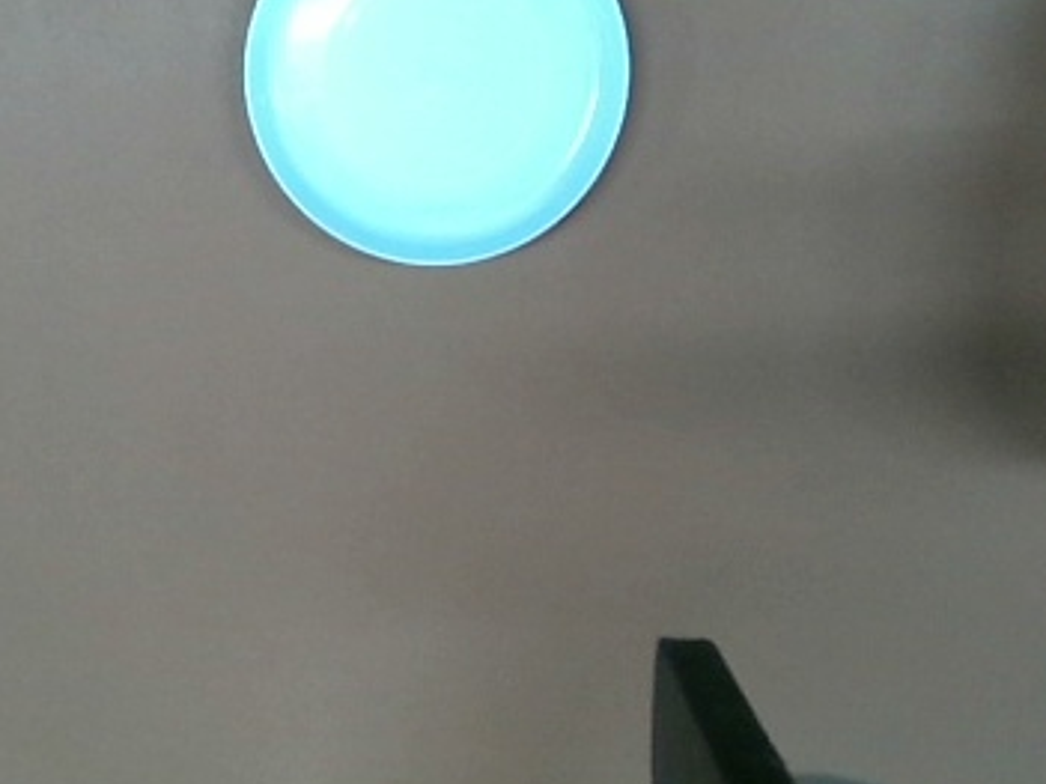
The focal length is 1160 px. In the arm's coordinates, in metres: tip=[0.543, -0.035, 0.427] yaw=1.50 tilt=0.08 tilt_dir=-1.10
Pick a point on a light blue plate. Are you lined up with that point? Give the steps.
Light blue plate: pixel (439, 37)
Going straight down, the gripper lands at: (427, 275)
Gap right in the image ≈ 0.008 m
Gap up in the image ≈ 0.120 m
Image right, in the arm's axes = (cos(yaw), sin(yaw)) = (cos(1.50), sin(1.50)) = (0.071, 0.997)
Image up, in the arm's axes = (-sin(yaw), cos(yaw)) = (-0.997, 0.071)
Move = gap right · image right + gap up · image up = 0.008 · (0.071, 0.997) + 0.120 · (-0.997, 0.071) = (-0.119, 0.016) m
Goal = tip + move = (0.543, -0.035) + (-0.119, 0.016) = (0.424, -0.019) m
Distance to move = √((-0.119)² + 0.016²) = 0.120 m
Lined up (within 0.02 m)? 0.120 ≥ 0.02, so no
